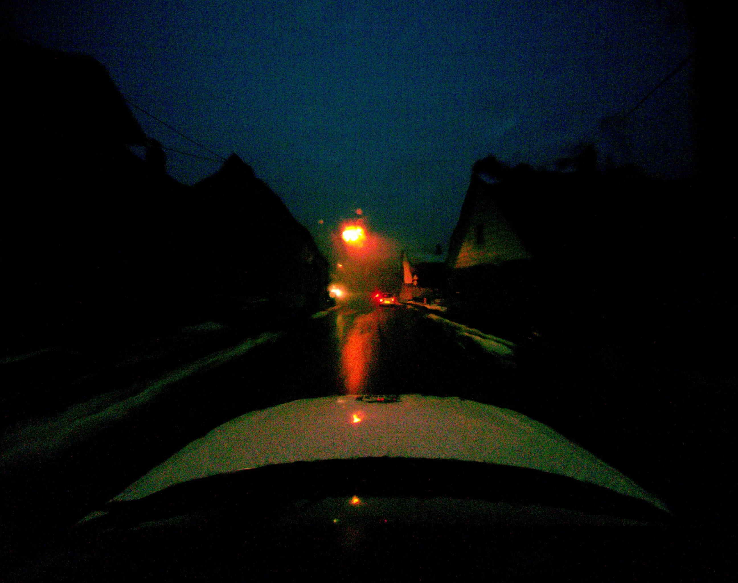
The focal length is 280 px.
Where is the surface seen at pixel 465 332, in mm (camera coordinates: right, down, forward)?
(3279, 1486, 9860)

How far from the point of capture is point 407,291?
3623cm

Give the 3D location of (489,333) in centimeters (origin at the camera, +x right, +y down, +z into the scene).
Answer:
(389, 145, 926)

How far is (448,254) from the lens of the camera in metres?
16.2

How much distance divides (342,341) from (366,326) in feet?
12.6

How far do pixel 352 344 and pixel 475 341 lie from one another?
372 centimetres

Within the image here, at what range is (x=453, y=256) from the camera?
15.9 meters

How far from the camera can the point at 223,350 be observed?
6409 millimetres

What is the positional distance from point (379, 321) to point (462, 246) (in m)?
5.97

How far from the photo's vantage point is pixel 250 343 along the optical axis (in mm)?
7660

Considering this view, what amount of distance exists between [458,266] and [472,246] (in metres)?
1.72

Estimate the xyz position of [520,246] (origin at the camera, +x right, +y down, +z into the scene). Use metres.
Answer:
(5.49, -1.62, 10.37)

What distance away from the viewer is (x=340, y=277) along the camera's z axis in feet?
143

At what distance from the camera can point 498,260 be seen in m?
11.7

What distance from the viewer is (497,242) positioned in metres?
11.7

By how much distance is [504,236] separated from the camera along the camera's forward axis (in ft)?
36.9

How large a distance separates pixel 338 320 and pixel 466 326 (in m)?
33.5

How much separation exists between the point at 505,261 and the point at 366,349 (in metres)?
7.43
